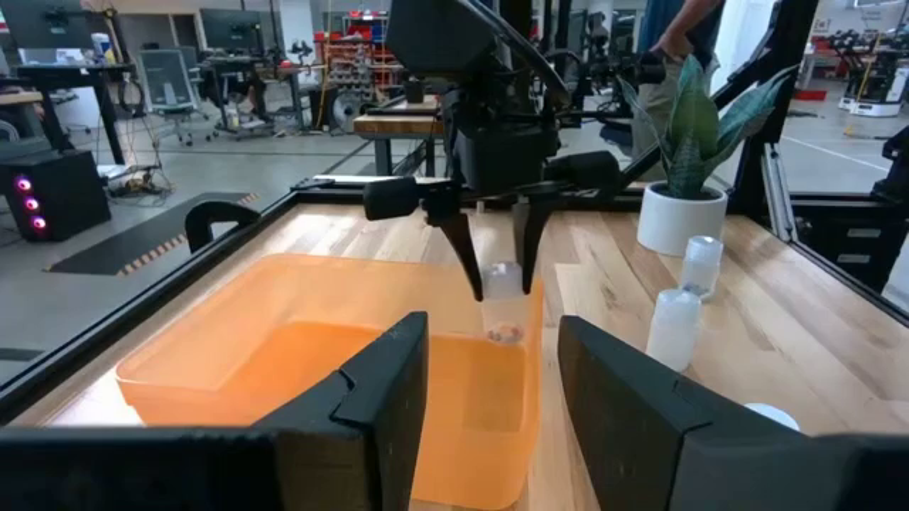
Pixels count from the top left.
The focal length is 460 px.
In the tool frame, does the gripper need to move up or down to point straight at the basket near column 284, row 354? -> Down.
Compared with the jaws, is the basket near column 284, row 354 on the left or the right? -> Left.
